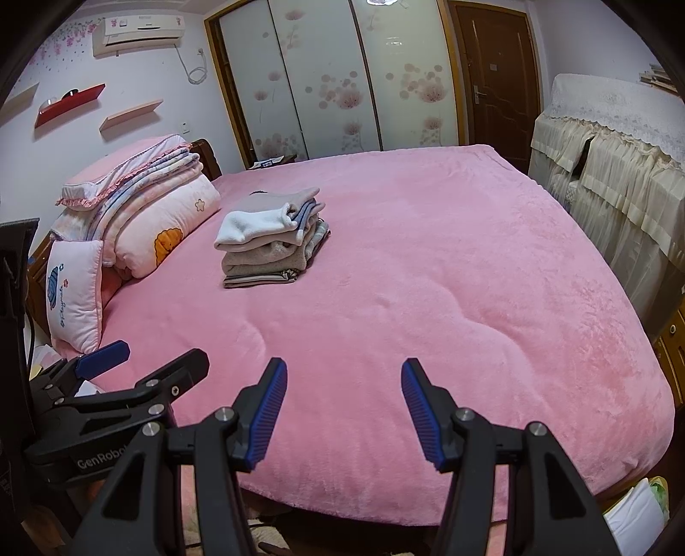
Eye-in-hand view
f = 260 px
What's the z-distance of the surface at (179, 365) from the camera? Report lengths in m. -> Approximately 0.123 m.
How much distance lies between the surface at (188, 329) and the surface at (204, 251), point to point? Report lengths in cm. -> Approximately 41.4 cm.
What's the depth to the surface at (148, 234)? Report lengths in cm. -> Approximately 78.5 cm.
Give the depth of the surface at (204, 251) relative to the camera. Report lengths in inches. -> Approximately 33.3 in.
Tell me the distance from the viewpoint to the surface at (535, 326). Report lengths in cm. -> Approximately 36.2 cm.
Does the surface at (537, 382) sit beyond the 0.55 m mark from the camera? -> No.
